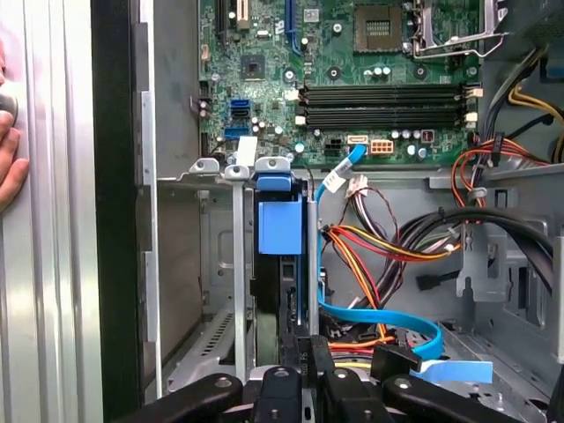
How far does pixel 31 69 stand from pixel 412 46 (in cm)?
36.6

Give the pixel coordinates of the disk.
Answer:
(280, 231)

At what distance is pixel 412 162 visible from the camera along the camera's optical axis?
1.024ft

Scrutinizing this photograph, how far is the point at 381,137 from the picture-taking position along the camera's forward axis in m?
0.30

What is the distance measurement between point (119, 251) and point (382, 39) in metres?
0.28

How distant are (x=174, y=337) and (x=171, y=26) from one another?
0.23 metres

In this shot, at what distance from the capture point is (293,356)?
0.452 feet

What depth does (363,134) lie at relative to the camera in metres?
0.31

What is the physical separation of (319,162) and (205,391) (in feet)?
0.80

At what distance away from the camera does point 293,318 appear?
0.18 m

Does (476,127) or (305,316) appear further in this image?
(476,127)

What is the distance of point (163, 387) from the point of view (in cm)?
18.4

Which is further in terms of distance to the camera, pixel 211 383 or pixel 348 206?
pixel 348 206

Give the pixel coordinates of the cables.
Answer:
(380, 246)

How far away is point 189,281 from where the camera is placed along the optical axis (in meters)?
0.29

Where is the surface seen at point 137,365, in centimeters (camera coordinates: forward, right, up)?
(16.6, -6.9, -7.1)

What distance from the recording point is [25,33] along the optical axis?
34.2 cm

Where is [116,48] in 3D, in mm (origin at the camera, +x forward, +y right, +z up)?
(159, -76, 77)

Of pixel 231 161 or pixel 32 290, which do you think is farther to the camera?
pixel 32 290
